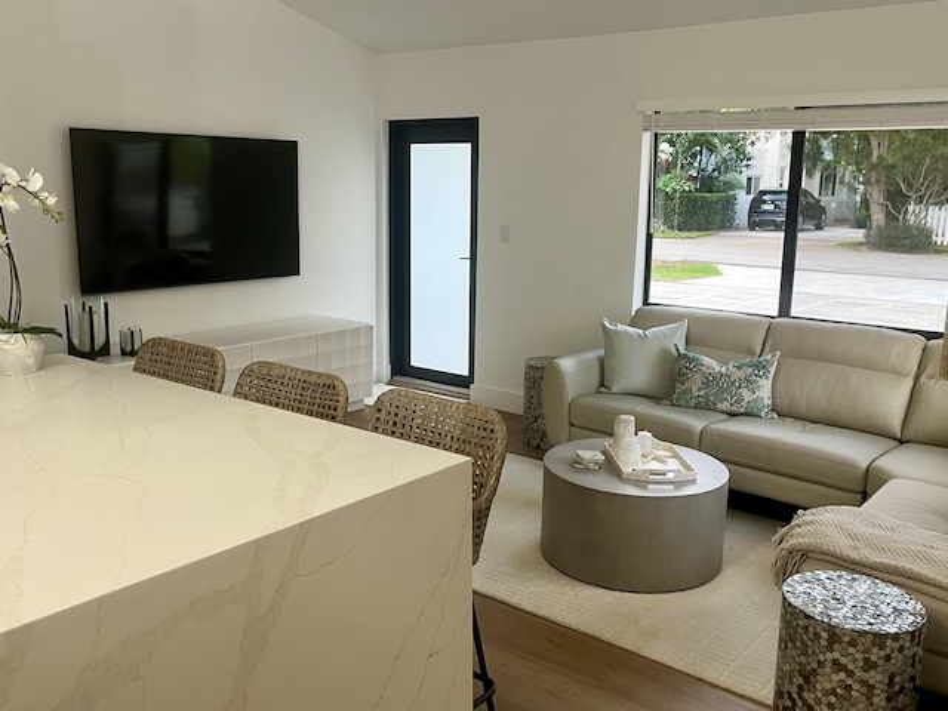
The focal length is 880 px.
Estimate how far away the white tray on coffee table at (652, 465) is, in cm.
362.7
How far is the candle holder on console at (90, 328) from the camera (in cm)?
484.4
